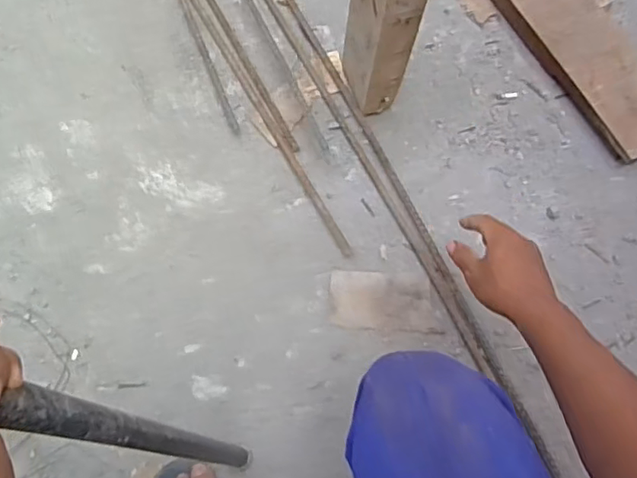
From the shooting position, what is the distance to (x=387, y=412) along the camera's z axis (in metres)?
0.56

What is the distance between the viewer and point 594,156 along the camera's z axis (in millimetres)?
933

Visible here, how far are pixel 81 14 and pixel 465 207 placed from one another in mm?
728

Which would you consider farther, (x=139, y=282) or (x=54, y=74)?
(x=54, y=74)

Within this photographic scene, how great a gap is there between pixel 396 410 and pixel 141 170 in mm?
589

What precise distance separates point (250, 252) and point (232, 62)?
0.33 metres

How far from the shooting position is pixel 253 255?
0.90 meters

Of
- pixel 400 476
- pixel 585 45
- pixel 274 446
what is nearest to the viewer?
pixel 400 476

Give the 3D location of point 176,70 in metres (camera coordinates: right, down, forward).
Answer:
(-0.238, -0.281, 0.985)

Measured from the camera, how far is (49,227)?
0.92 meters

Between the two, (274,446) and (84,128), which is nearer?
(274,446)

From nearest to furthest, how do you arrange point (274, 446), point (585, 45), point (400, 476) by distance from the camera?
1. point (400, 476)
2. point (274, 446)
3. point (585, 45)

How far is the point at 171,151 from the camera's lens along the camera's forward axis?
0.95 meters

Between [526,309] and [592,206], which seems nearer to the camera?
[526,309]

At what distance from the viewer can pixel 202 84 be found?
3.200ft

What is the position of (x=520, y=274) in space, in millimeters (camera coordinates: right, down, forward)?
(195, 34, 587)

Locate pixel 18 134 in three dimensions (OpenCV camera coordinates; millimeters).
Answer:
(-493, -172, 963)

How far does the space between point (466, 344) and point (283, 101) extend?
0.47m

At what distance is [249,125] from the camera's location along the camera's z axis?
954mm

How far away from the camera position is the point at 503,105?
0.97 metres

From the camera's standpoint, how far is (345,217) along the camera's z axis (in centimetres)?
91.7

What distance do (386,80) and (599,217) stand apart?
388 millimetres

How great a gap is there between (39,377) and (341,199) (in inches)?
20.17
